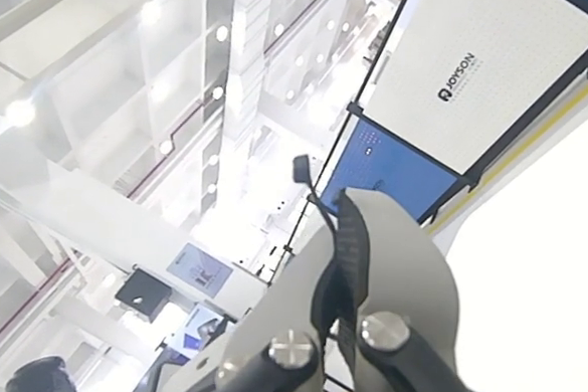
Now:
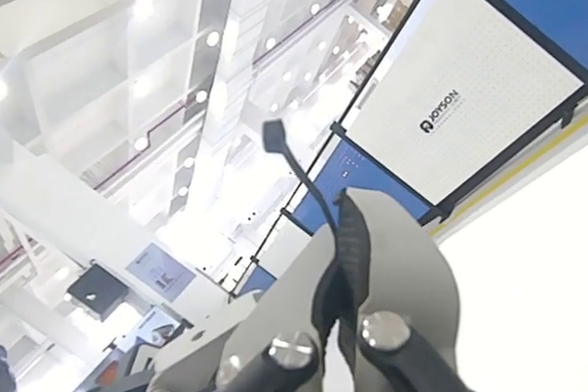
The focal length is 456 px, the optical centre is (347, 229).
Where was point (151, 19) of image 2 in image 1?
[159, 22]
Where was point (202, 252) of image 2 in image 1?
[237, 246]
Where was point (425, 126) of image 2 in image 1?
[443, 94]
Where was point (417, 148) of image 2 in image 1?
[437, 118]
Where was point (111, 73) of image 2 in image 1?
[129, 82]
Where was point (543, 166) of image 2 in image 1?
[571, 120]
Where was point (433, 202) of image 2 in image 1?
[460, 172]
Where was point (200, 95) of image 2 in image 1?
[216, 92]
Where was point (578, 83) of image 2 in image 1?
out of view
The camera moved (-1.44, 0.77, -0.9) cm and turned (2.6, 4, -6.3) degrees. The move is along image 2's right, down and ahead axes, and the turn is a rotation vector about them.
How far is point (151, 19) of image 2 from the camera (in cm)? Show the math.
Match in image 1: (159, 22)
Lens distortion: small
Corrected for the turn = (159, 22) rotated by (-2.6, -4, 6.3) degrees = (148, 20)
Disparity in x = 148 - 151 = -3 px, too small to triangulate
Depth ≈ 670.7 cm
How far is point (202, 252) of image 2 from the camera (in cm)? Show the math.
Match in image 1: (237, 246)
Lens distortion: small
Corrected for the turn = (237, 246) rotated by (-2.6, -4, 6.3) degrees = (200, 253)
Disparity in x = 200 - 202 = -2 px, too small to triangulate
Depth ≈ 796.8 cm
